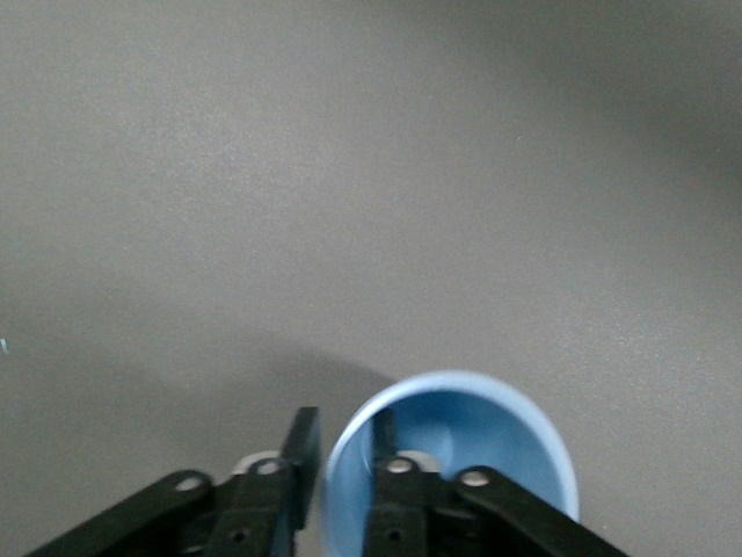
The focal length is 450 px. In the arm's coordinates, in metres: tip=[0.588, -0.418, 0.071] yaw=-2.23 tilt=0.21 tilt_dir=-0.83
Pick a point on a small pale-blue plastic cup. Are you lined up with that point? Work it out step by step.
Small pale-blue plastic cup: at (465, 418)
Spot straight below the gripper: (347, 447)
Gap right in the picture ≈ 0.055 m
Gap up in the picture ≈ 0.004 m
Picture right, in the arm's axes = (cos(yaw), sin(yaw)) = (cos(-2.23), sin(-2.23)) = (-0.612, -0.790)
Picture up, in the arm's axes = (-sin(yaw), cos(yaw)) = (0.790, -0.612)
Move = gap right · picture right + gap up · picture up = 0.055 · (-0.612, -0.790) + 0.004 · (0.790, -0.612) = (-0.031, -0.046) m
Target = tip + move = (0.588, -0.418) + (-0.031, -0.046) = (0.557, -0.464) m
Distance to move = √((-0.031)² + (-0.046)²) = 0.055 m
Lined up (within 0.02 m)? 0.055 ≥ 0.02, so no
